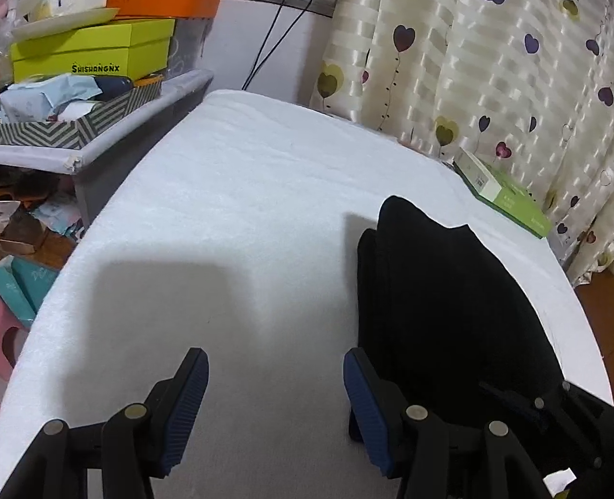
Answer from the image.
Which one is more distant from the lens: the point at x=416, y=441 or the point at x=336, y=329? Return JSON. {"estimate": "point at x=336, y=329"}
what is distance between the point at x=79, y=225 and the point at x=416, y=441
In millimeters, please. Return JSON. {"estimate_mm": 608}
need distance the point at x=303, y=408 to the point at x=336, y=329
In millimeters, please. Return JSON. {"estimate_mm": 56}
